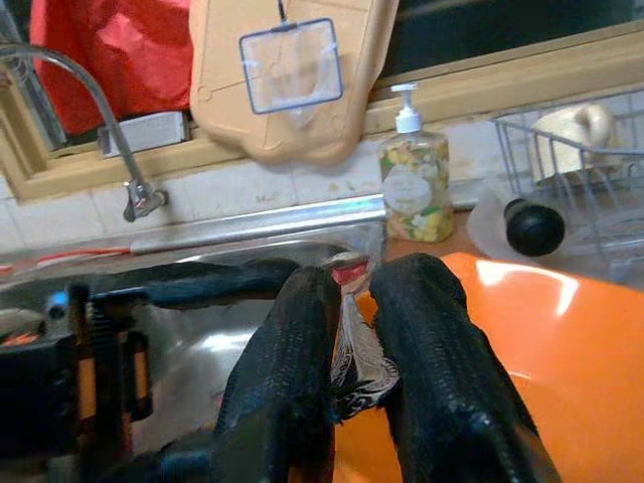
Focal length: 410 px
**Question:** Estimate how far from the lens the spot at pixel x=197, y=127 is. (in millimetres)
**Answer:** 674 millimetres.

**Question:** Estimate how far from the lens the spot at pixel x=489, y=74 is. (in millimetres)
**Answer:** 539 millimetres.

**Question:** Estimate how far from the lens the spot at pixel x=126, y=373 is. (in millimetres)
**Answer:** 161 millimetres.

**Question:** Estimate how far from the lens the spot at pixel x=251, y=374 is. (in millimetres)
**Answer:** 63 millimetres.

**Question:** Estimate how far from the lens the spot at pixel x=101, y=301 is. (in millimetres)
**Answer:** 146 millimetres.

